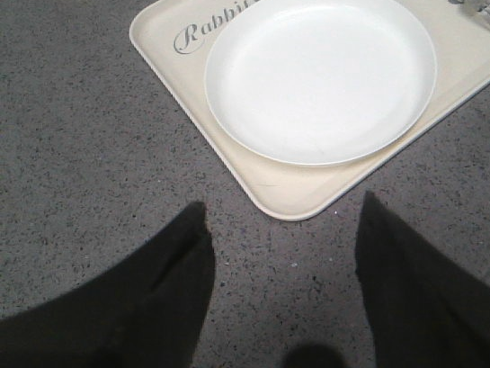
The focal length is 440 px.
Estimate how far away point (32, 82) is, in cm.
40.8
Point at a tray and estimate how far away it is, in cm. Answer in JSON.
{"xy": [174, 32], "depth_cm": 41.6}
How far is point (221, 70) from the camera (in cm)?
37.0
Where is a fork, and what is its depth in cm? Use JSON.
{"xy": [478, 1], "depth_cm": 37.6}
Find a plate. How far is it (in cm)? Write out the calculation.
Pixel: (320, 75)
Endpoints: (205, 75), (435, 75)
Size in the image = 435 − 205 = 230 px
True size ≈ 18.1 cm
Depth = focal length × true size / size in the image = 440 × 18.1 / 230 = 34.6 cm
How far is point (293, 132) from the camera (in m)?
0.338
